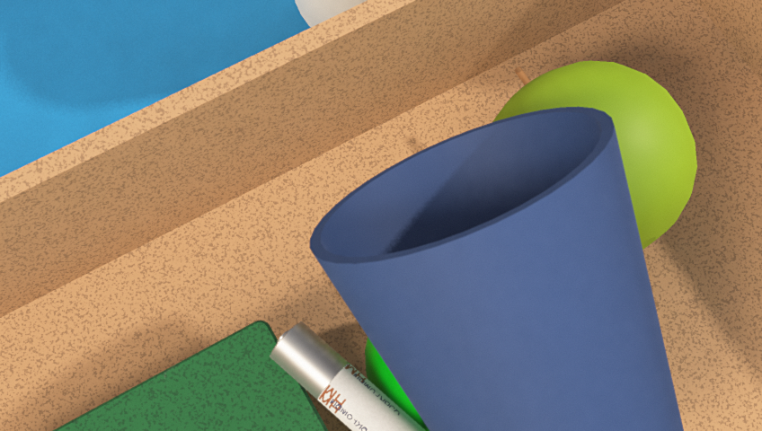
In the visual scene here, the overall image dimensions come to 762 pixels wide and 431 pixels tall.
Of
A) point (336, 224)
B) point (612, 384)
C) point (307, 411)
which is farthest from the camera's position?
point (307, 411)

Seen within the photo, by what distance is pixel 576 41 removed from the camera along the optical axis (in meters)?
0.418

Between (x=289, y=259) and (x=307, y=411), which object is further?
(x=289, y=259)

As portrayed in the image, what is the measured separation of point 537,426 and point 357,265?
5.7 centimetres

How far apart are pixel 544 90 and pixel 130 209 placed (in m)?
0.140

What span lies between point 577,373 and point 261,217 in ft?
0.564

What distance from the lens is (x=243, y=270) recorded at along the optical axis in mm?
384

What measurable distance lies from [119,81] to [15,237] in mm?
99

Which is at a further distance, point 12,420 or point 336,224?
point 12,420

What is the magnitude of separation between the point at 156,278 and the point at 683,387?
0.605ft

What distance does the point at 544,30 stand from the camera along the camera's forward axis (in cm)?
41.0

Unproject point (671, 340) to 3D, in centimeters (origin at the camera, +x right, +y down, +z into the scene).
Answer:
(9.9, 4.3, 37.3)

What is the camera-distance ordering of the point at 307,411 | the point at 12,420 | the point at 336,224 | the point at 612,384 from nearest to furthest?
the point at 612,384, the point at 336,224, the point at 307,411, the point at 12,420

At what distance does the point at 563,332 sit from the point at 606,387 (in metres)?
0.020

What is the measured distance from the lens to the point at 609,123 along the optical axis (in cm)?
25.8

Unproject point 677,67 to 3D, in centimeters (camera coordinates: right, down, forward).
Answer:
(11.2, -5.6, 41.4)

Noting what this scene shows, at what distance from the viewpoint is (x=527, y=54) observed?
0.416 meters

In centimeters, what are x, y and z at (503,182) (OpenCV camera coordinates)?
(3.4, -0.9, 30.2)

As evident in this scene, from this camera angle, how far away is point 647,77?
34.8cm

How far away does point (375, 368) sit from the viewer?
32.9cm

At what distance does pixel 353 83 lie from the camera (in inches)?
14.42

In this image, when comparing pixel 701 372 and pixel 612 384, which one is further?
pixel 701 372

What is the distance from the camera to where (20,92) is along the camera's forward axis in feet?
1.361
